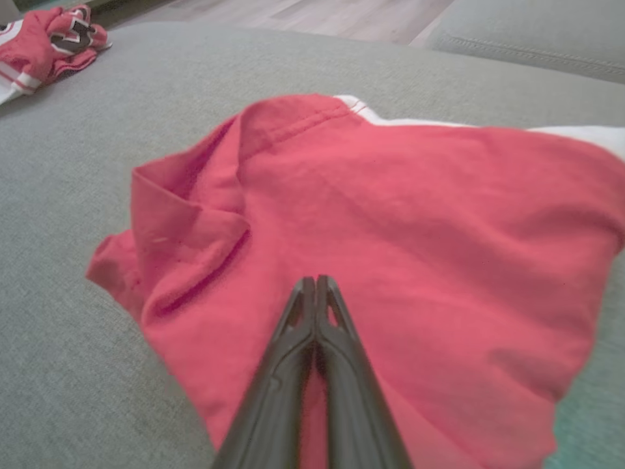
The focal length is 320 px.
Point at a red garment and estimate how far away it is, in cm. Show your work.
Position in the image: (414, 208)
Opposite edges: (94, 253), (600, 304)
Size in the image = √((600 - 94)² + (304 - 253)²) = 509 px
Actual size ≈ 16.6 cm
Distance = focal length × actual size / size in the image = 320 × 16.6 / 509 = 10.4 cm
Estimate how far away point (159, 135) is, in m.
0.223
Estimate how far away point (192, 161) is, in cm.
12.6
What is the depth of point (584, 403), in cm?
10.4
